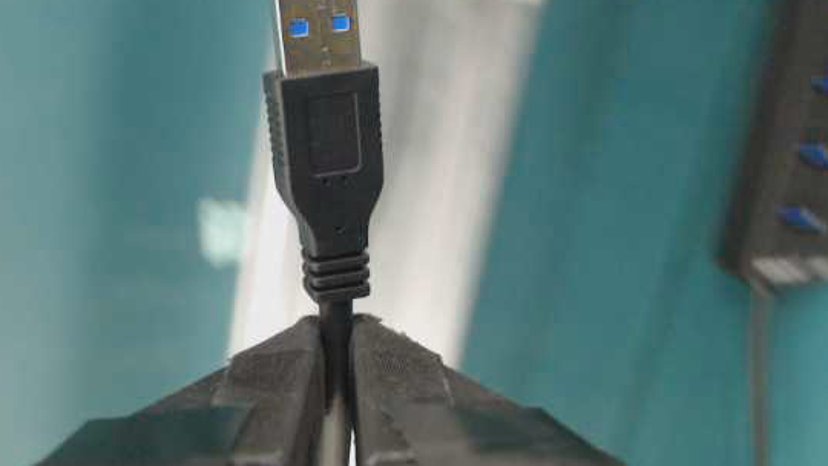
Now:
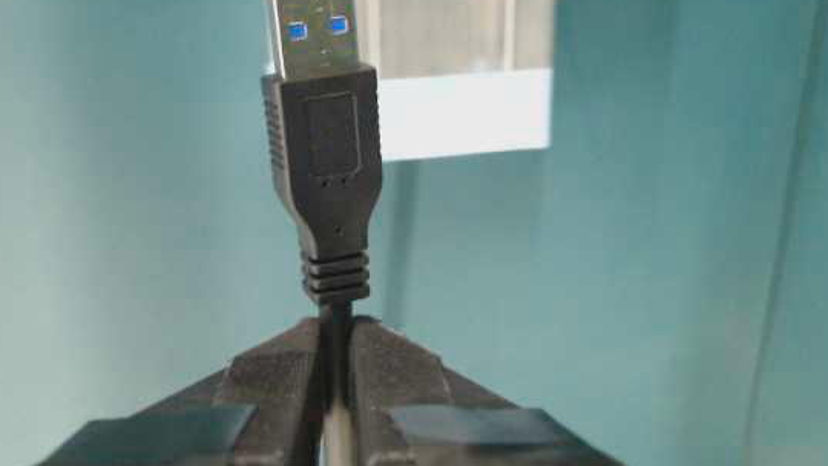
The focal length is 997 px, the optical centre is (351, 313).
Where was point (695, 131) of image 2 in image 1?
out of view
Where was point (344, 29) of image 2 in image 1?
moved
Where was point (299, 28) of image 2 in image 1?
moved
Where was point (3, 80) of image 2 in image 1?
out of view
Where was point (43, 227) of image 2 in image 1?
out of view
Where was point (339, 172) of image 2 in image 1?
moved
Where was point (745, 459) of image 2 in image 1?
out of view
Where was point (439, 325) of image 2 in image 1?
out of view
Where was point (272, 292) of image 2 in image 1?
out of view
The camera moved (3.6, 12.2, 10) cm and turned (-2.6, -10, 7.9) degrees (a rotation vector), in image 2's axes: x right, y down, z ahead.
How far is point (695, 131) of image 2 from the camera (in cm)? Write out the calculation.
Match in image 1: out of view, so can't triangulate
Estimated depth ≈ 26.0 cm
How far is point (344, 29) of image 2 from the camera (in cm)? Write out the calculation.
Match in image 1: it moved, so can't triangulate
Estimated depth ≈ 14.7 cm
